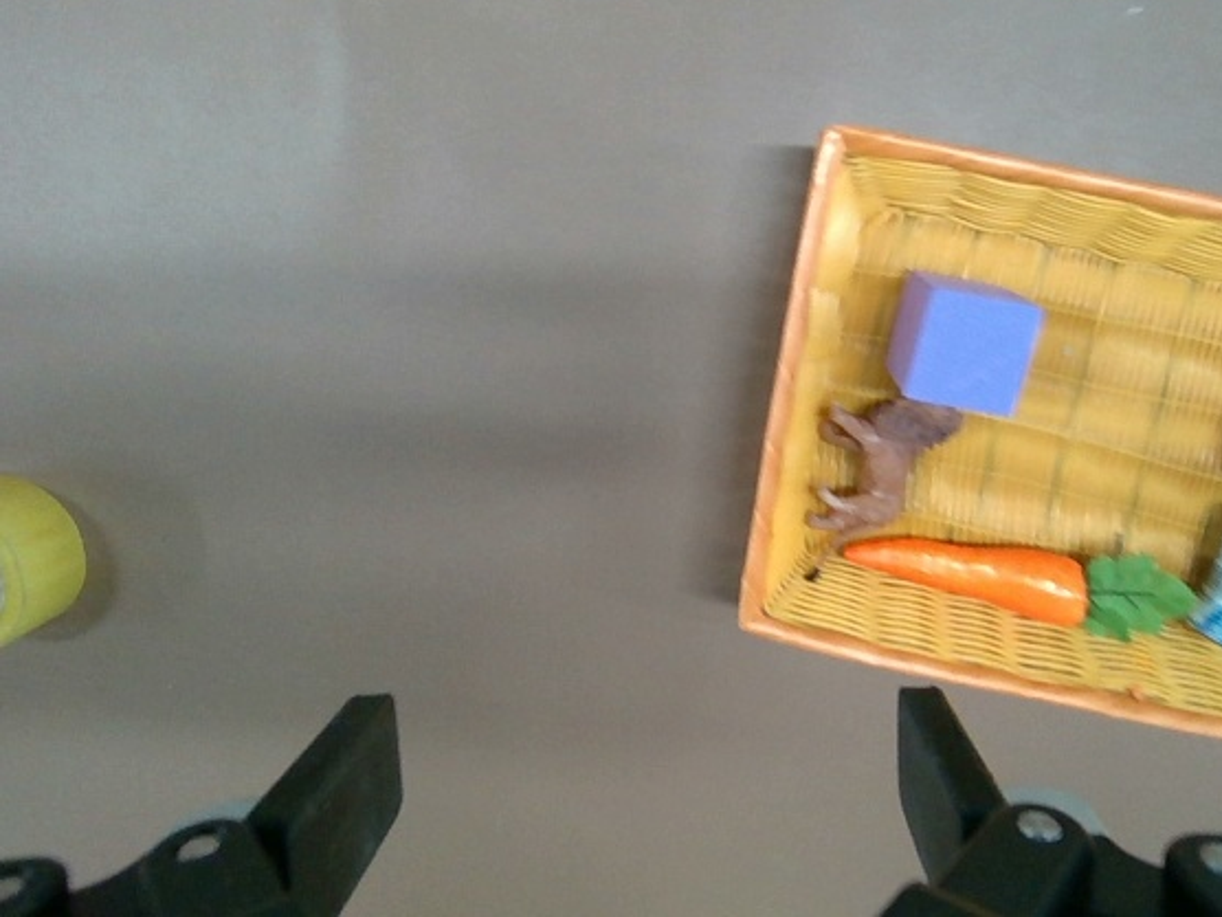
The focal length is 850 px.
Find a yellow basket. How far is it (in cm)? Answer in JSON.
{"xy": [1183, 300], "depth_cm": 49.2}
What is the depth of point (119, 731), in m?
0.598
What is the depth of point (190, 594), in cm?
57.6
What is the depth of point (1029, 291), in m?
0.497
